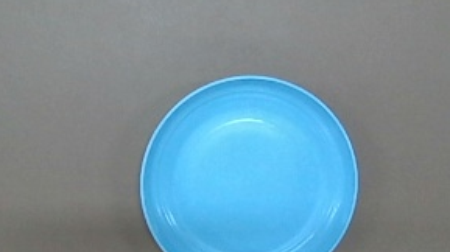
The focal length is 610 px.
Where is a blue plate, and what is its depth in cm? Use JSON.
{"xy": [249, 178], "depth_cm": 56.3}
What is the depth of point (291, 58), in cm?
55.8
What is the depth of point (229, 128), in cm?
55.6
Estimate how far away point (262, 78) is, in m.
0.534
